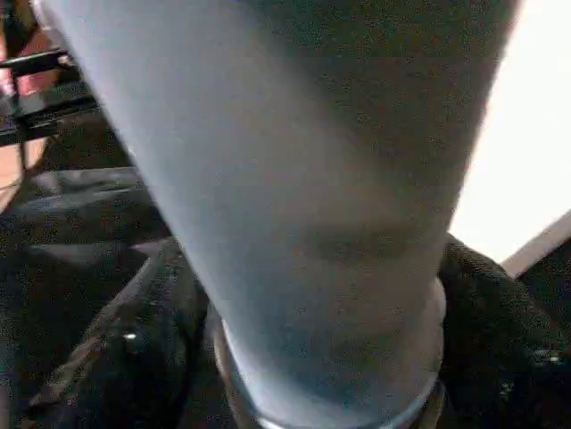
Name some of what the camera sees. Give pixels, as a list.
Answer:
- leg (303,206)

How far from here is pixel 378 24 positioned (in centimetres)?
3.2

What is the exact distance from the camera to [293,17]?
0.105ft

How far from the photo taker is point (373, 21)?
3.2 cm

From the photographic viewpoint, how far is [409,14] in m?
0.032
